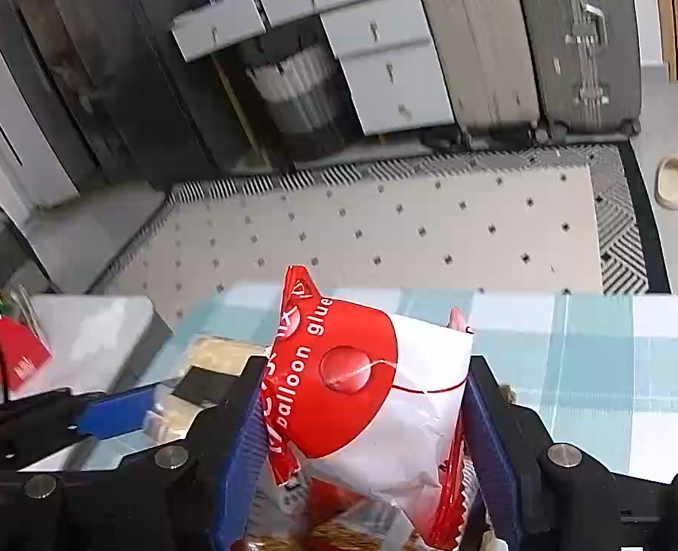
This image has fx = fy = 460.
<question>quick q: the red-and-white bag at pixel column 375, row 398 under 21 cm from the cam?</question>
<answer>yes</answer>
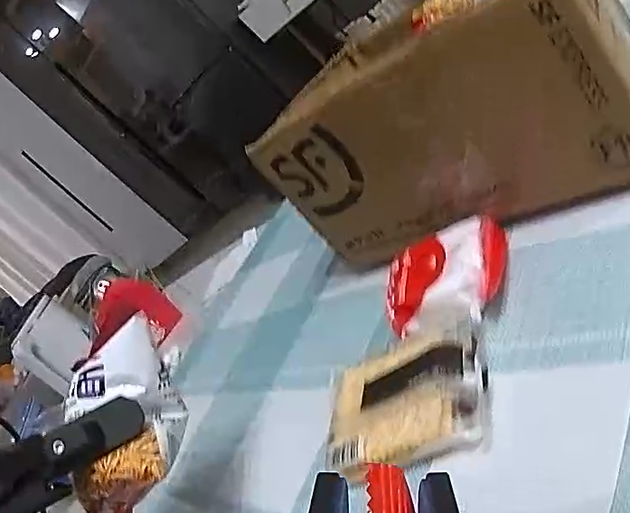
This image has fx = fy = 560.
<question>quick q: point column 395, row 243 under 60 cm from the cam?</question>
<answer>yes</answer>
